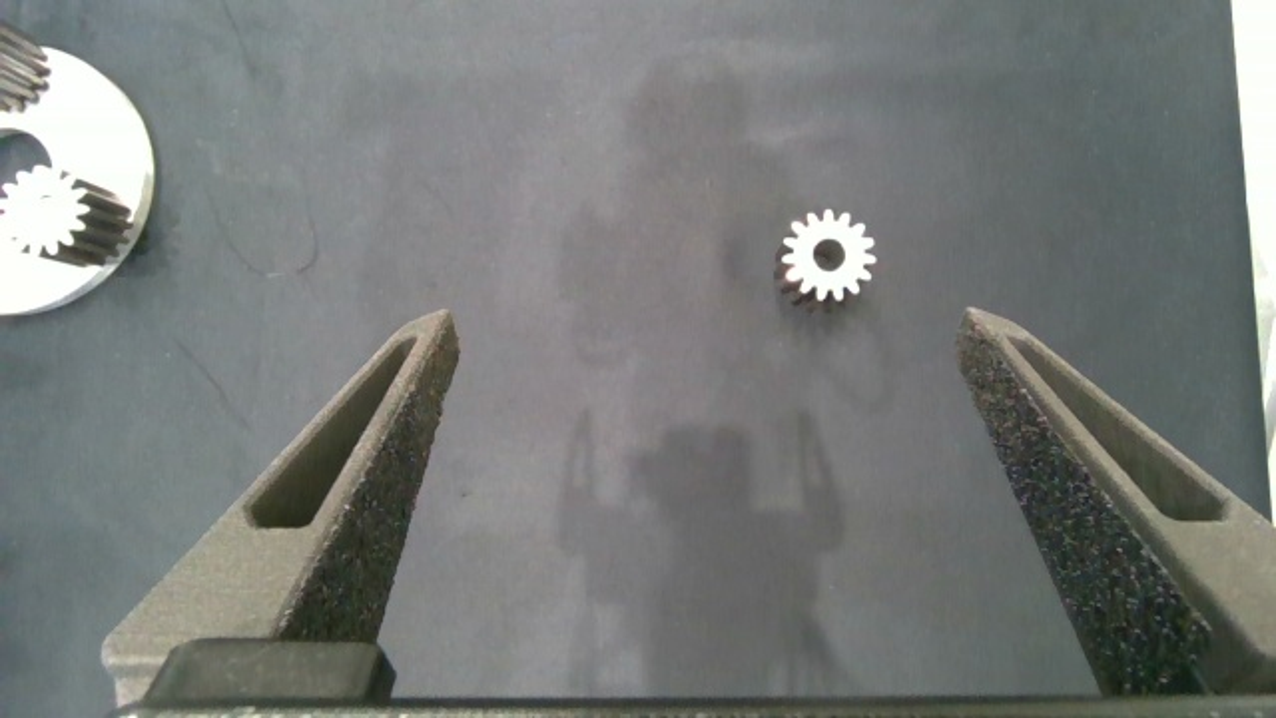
Input: What does the small silver fine-toothed smaller gear located at [826, 258] measure across? (Unit: m) A rough figure will do.
Output: 0.04 m
